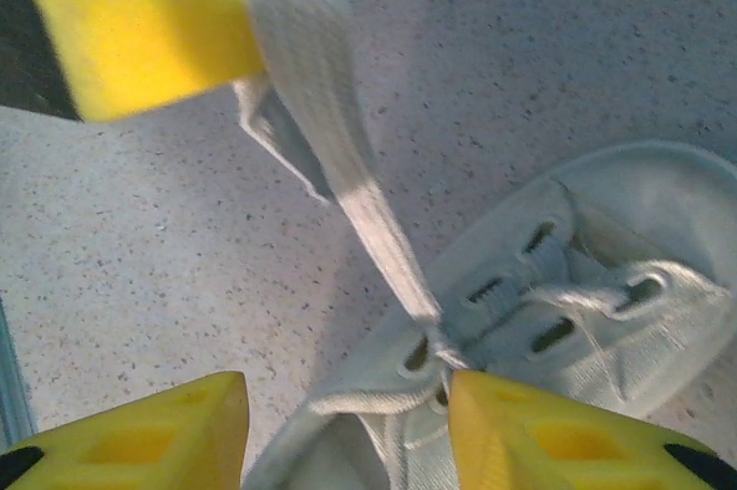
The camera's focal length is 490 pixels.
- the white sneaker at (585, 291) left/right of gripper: right
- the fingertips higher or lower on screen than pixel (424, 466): higher
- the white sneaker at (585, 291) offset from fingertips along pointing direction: 0.06 metres
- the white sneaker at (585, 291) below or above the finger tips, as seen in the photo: above
